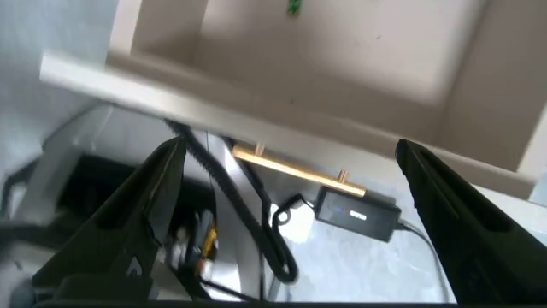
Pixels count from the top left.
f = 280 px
Input: Range to point (110, 16)? Answer in cm.
Output: 75.0
Input: Point (296, 124) is how far from point (14, 62)? Answer in cm.
Output: 95.6
Input: I want to know how far point (14, 62) is from the camera. Answer in cm.
Output: 77.2
Input: Is point (98, 163) in excess of 100 cm from the lens? Yes or no?
Output: no
